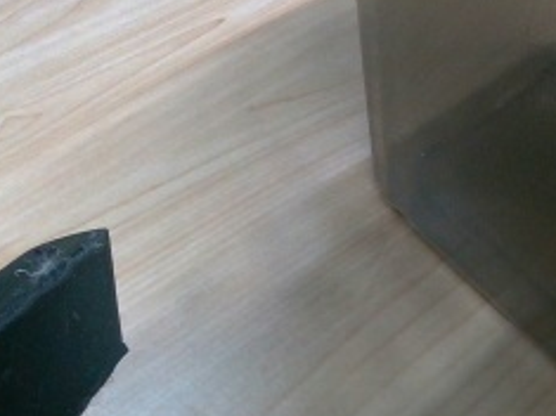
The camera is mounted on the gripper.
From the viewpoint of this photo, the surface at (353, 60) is 23cm away.
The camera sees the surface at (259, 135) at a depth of 21cm.
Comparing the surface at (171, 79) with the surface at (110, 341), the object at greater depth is the surface at (171, 79).
